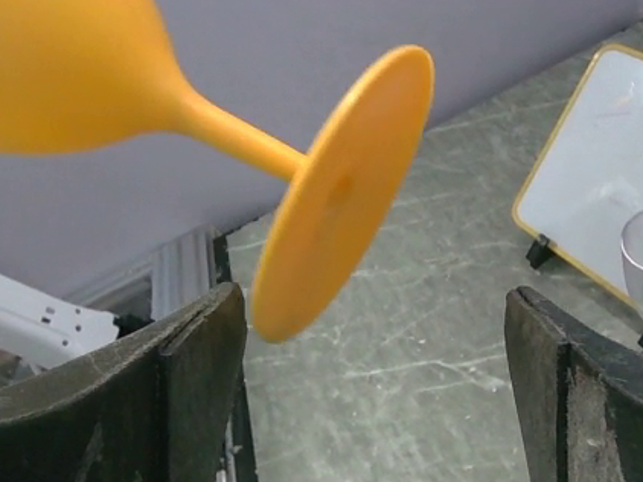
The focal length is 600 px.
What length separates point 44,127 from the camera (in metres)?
0.158

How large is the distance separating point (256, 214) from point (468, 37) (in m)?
0.403

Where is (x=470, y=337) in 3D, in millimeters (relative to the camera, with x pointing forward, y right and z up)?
(613, 155, -101)

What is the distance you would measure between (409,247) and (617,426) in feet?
2.134

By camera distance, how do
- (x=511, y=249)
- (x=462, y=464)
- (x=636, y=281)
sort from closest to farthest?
1. (x=636, y=281)
2. (x=462, y=464)
3. (x=511, y=249)

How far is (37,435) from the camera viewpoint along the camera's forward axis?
0.229ft

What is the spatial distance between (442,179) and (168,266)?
1.361ft

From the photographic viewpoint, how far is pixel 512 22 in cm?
78.6

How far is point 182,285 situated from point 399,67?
771 millimetres

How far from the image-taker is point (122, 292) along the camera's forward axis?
933mm

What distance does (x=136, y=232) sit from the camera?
2.977 feet

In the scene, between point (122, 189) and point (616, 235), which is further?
point (122, 189)

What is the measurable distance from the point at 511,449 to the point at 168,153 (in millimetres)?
567

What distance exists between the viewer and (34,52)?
14.3 cm

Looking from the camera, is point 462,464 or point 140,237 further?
point 140,237

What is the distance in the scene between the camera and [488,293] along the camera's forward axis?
633 millimetres

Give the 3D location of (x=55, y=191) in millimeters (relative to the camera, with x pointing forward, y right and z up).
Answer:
(835, -348, 66)

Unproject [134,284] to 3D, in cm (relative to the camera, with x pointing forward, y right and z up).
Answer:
(92.7, -27.3, -6.3)

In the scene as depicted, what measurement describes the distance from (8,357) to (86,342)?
0.436m

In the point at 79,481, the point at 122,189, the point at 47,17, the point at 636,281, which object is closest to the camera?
the point at 79,481

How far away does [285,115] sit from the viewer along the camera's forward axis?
820 millimetres

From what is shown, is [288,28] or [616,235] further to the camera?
[288,28]

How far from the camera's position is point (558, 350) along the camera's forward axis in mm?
104
